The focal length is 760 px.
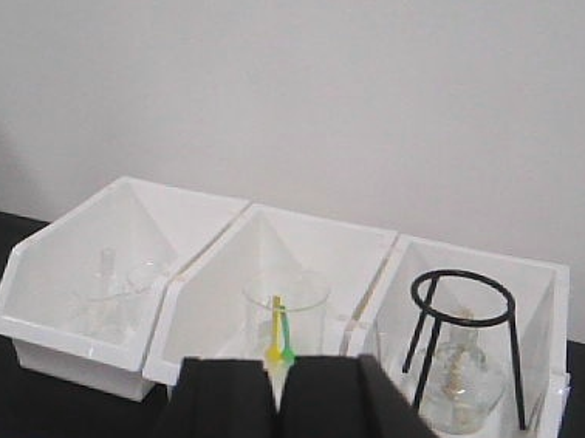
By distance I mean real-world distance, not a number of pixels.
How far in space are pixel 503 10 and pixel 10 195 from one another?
664 millimetres

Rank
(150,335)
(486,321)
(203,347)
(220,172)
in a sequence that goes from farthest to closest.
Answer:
1. (220,172)
2. (203,347)
3. (150,335)
4. (486,321)

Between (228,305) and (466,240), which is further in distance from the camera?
(466,240)

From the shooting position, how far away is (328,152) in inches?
32.26

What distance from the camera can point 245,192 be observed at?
0.878 m

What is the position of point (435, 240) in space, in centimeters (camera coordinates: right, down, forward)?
(15.2, 2.3, 81.9)

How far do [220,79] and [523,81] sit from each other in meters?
0.314

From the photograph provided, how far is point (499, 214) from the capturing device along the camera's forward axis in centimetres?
78.3

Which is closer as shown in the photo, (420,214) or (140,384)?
(140,384)

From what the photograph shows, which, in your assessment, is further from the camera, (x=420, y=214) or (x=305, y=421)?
(x=420, y=214)

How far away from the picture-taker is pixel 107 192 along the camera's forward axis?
0.817 meters

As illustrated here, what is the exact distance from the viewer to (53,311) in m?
0.734

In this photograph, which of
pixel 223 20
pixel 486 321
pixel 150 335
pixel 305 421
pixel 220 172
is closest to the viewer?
pixel 305 421

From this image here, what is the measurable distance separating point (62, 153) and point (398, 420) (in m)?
0.909

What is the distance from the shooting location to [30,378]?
71.0 cm

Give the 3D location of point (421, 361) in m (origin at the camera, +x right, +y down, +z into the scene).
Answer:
(0.106, 0.117, 0.630)

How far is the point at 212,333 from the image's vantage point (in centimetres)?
72.4

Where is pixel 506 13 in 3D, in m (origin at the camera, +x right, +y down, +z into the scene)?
(0.195, -0.188, 0.703)

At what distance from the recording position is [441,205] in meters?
0.800

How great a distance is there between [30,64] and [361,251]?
461 millimetres

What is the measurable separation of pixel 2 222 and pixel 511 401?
0.674 m

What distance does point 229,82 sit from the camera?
2.715 feet

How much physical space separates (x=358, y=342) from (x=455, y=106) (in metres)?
0.283
